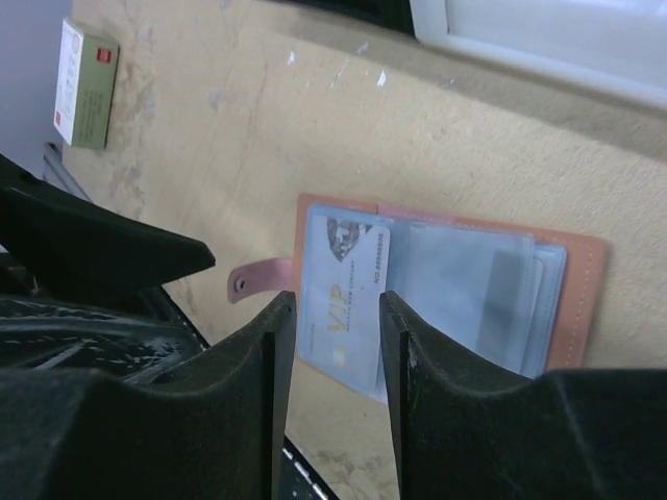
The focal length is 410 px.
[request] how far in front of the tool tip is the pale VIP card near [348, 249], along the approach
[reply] 0.055 m or so.
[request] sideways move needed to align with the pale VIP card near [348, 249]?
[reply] Just about 0.005 m right.
